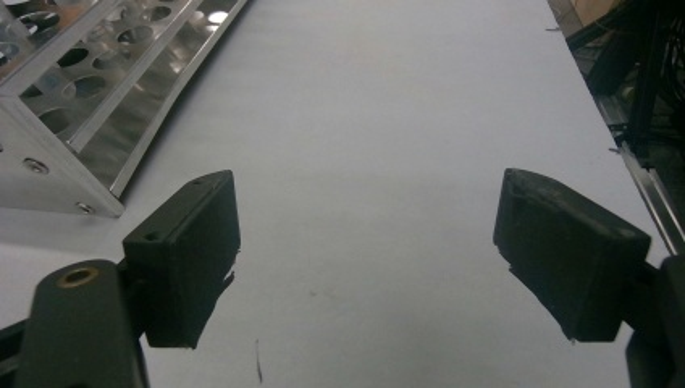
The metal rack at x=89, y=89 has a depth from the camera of 16.3 cm.
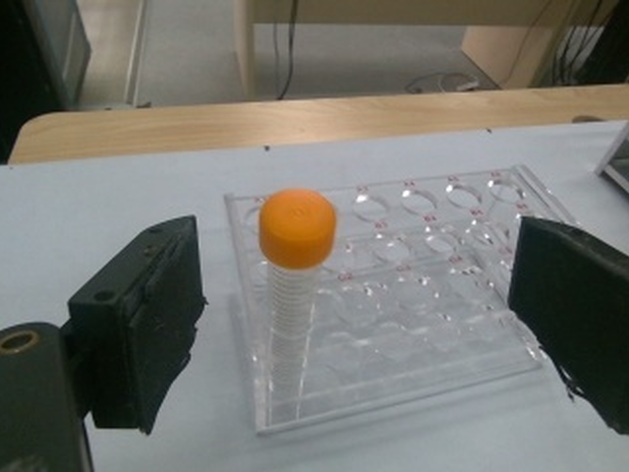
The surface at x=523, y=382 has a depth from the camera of 21.7 cm.
